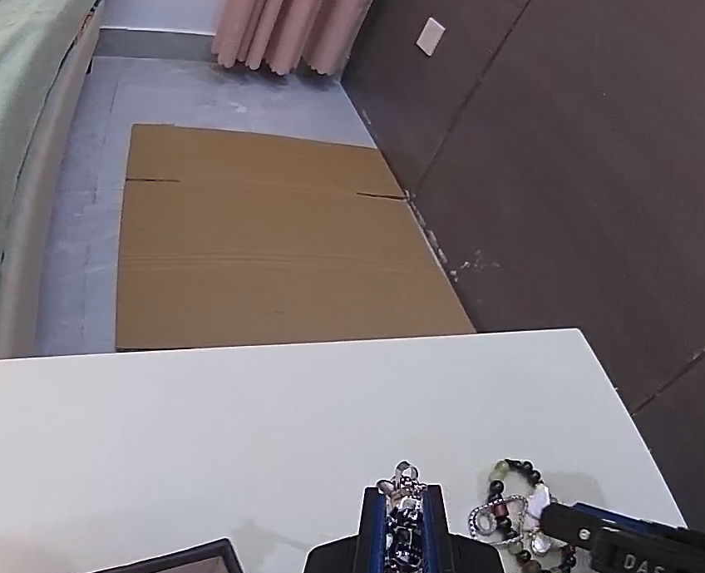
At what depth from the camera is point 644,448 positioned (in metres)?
0.317

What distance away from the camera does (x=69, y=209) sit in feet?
2.979

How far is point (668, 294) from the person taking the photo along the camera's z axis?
25.65 inches

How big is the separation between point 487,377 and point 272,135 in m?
1.156

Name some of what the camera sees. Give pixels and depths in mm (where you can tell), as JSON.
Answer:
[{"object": "bracelet", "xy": [515, 486]}, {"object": "white table", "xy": [149, 440], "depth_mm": 214}, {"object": "silver chain necklace", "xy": [408, 556]}]

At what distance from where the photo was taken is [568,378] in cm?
34.2

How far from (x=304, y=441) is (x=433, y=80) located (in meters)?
1.175

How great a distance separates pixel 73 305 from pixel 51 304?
4.1 cm

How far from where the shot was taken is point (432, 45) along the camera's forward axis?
48.24 inches

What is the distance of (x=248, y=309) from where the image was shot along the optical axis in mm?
890

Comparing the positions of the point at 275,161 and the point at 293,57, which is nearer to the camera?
the point at 275,161

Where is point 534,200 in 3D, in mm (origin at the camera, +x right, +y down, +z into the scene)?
(337, -171, 912)

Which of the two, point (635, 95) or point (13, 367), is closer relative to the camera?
point (13, 367)

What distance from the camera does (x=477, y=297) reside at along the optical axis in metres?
1.048

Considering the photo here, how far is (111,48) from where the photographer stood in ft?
4.531

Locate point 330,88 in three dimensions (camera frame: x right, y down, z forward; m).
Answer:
(-0.084, -0.685, 1.671)

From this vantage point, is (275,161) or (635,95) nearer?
(635,95)

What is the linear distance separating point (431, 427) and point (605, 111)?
728 mm
